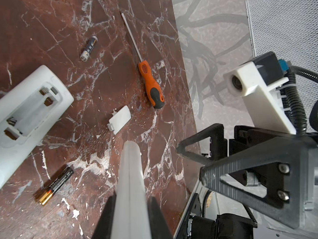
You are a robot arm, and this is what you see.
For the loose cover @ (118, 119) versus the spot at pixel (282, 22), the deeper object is the spot at pixel (282, 22).
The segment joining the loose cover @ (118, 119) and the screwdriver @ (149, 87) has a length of 0.111 m.
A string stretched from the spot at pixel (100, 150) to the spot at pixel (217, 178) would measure 0.158 m.
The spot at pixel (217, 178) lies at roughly 0.160 m from the camera.
